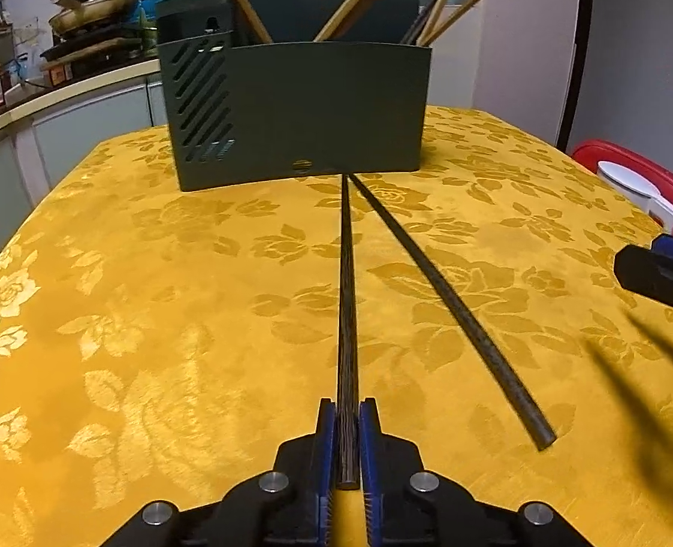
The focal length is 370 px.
- Estimate depth: point column 451, row 311.
Options: 17.2 centimeters | 33.3 centimeters
- 17.2 centimeters
- Checking: how far is point column 442, row 405 from my camera right now?
Options: 27.8 centimeters | 13.0 centimeters
- 13.0 centimeters
- Out of point column 420, row 242 and point column 96, row 347, which is closer in?
Options: point column 96, row 347 | point column 420, row 242
- point column 96, row 347
- Next: point column 324, row 170 or point column 47, row 443, which is closer to the camera?
Options: point column 47, row 443 | point column 324, row 170
- point column 47, row 443
- Work out how far point column 198, row 316 is from the camera's viewpoint.
Options: 70.2 centimeters | 16.9 centimeters | 34.4 centimeters
- 16.9 centimeters
